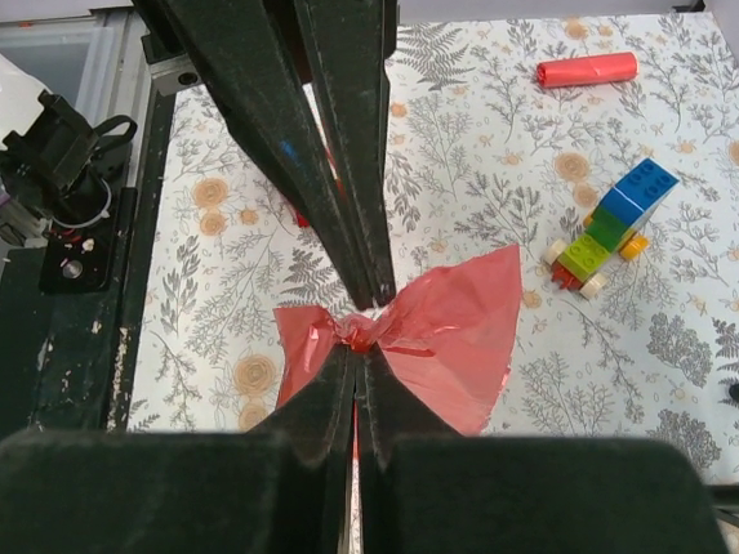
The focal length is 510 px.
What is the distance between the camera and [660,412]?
17.91 inches

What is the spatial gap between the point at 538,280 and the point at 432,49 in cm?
33.8

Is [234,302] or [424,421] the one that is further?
[234,302]

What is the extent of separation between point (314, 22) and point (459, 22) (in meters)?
0.648

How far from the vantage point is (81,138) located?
448mm

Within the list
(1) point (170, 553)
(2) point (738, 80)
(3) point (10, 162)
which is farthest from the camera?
(2) point (738, 80)

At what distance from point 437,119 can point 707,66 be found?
1.160 ft

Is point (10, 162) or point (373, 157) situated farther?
point (10, 162)

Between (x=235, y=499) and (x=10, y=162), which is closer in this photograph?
(x=235, y=499)

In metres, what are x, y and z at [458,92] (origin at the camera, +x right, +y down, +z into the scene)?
(0.108, -0.225, 0.619)

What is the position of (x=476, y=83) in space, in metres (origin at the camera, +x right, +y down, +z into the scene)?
(0.132, -0.239, 0.626)

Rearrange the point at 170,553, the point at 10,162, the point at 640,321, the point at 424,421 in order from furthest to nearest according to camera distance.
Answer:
the point at 640,321, the point at 10,162, the point at 424,421, the point at 170,553

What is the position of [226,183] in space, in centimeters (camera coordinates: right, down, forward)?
(-15.9, -10.4, 56.2)

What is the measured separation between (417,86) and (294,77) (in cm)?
55.0

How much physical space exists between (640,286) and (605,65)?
28.5 cm

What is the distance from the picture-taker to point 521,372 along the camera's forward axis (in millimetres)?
471

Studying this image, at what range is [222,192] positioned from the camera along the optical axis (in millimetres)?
557

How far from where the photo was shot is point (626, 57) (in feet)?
2.016

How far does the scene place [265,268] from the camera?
517mm

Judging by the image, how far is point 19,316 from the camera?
495 mm

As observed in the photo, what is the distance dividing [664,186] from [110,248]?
52.1 centimetres

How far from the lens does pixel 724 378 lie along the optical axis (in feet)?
1.539

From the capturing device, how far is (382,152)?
123 millimetres
